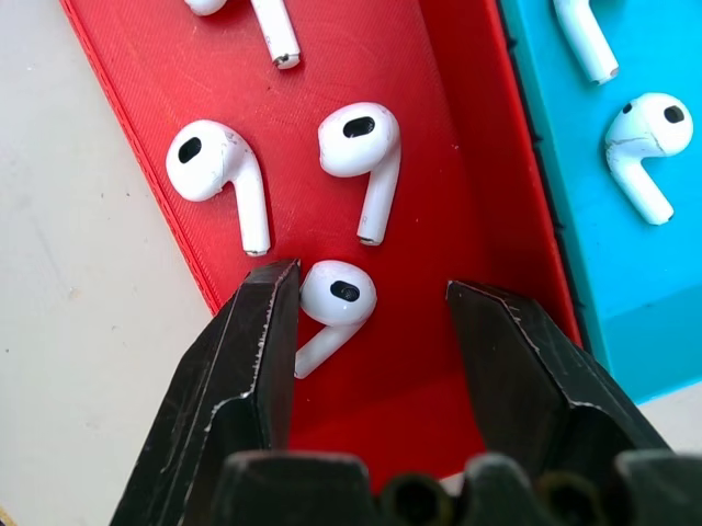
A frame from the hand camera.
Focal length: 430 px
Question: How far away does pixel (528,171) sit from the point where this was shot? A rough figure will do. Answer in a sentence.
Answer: The picture puts pixel (528,171) at a depth of 7 centimetres.

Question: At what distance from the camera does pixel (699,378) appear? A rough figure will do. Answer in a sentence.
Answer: From the viewpoint of this photo, pixel (699,378) is 8 centimetres away.

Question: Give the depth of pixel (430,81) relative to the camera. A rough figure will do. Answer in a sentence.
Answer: Pixel (430,81) has a depth from the camera of 10 centimetres.

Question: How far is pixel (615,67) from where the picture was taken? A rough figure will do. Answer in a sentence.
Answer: In this image, the depth of pixel (615,67) is roughly 9 centimetres.

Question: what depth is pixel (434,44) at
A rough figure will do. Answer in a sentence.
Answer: Along the camera's viewing axis, pixel (434,44) is 10 centimetres out.

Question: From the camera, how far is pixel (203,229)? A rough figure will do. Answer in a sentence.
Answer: The distance between the lens and pixel (203,229) is 10 centimetres.

